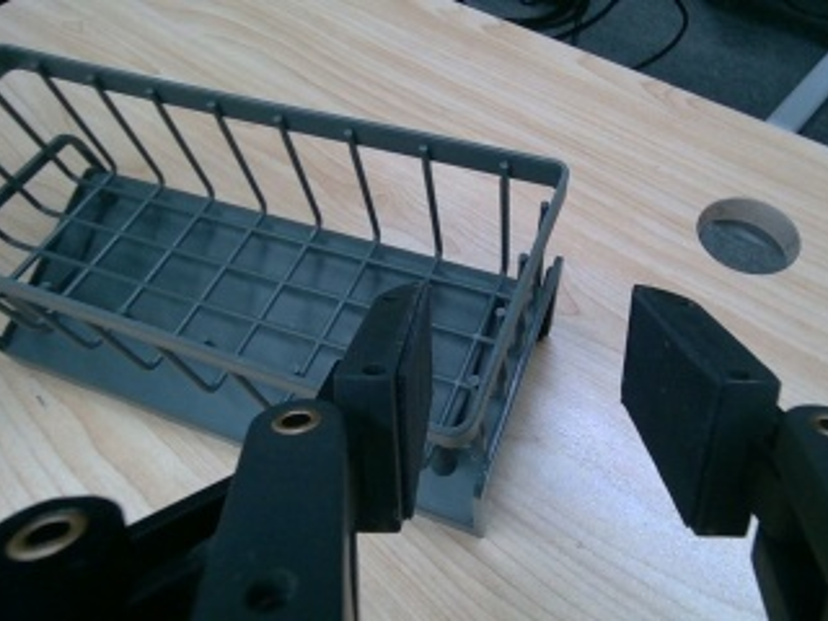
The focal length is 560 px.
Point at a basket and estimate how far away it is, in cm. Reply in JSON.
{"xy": [179, 226], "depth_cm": 25.3}
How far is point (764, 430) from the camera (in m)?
0.075
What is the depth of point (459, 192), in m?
0.305
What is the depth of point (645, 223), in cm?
28.8
